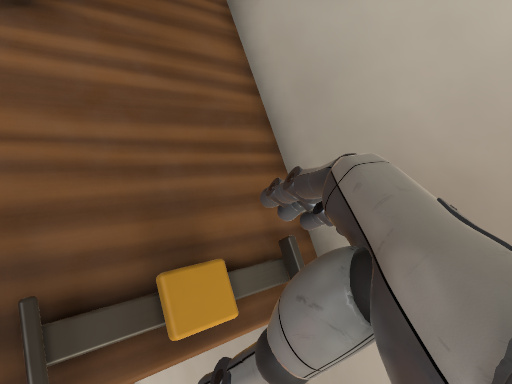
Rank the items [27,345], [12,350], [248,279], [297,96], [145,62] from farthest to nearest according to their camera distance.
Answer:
1. [297,96]
2. [145,62]
3. [248,279]
4. [12,350]
5. [27,345]

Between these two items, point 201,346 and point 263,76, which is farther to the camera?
point 263,76

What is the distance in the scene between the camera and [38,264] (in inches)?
9.29

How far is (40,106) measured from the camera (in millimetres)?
279

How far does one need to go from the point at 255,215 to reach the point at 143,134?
142 mm

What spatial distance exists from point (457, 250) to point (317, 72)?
324 millimetres

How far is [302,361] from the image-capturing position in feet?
0.340

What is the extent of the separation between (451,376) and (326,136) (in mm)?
317

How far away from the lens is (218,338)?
11.30 inches

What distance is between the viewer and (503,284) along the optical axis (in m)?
0.067

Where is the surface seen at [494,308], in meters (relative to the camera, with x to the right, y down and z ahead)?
(0.046, 0.023, 0.064)

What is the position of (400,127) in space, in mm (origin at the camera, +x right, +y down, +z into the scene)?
(130, -58, 296)

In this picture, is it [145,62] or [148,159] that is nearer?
[148,159]

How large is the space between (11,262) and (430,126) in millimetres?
334

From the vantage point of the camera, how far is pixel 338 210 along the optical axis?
11.9 centimetres

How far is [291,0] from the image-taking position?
1.263 ft

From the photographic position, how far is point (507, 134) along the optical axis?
0.235 m

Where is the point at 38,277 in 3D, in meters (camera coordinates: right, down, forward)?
(-0.154, 0.060, 0.233)

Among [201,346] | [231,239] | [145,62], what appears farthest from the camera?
[145,62]

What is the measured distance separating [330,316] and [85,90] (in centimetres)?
30.8

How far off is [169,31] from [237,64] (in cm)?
9.4

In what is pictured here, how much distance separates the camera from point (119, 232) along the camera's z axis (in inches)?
10.83

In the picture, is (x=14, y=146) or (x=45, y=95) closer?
(x=14, y=146)
